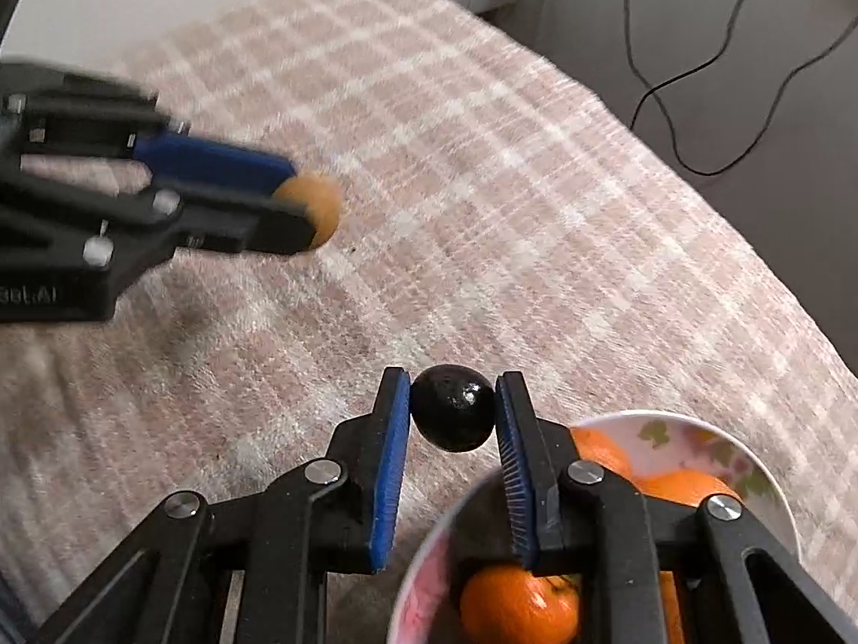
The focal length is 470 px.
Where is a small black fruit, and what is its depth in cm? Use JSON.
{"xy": [451, 407], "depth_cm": 11.9}
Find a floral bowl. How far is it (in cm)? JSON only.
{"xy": [768, 491], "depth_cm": 14.8}
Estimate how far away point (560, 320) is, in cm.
21.2
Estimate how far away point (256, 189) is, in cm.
15.3
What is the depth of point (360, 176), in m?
0.236
